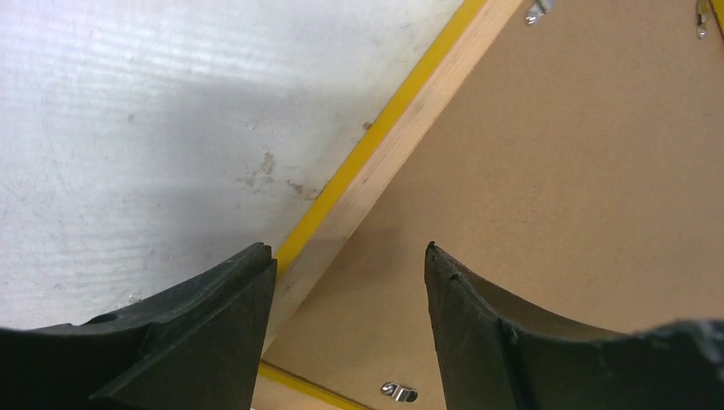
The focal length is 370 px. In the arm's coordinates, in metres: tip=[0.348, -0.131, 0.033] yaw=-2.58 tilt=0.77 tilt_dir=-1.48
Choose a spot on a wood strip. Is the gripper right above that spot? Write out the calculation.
Wood strip: pixel (355, 202)
Going straight down, the gripper lands at: (339, 244)
Gap right in the image ≈ 0.008 m
Gap up in the image ≈ 0.018 m
Image right, in the arm's axes = (cos(yaw), sin(yaw)) = (cos(-2.58), sin(-2.58)) = (-0.846, -0.533)
Image up, in the arm's axes = (-sin(yaw), cos(yaw)) = (0.533, -0.846)
Move = gap right × image right + gap up × image up = 0.008 × (-0.846, -0.533) + 0.018 × (0.533, -0.846) = (0.003, -0.019) m
New position = tip + move = (0.348, -0.131) + (0.003, -0.019) = (0.351, -0.150) m
Distance to move = √(0.003² + (-0.019)²) = 0.019 m
Lined up (within 0.02 m)? 0.019 < 0.02, so yes
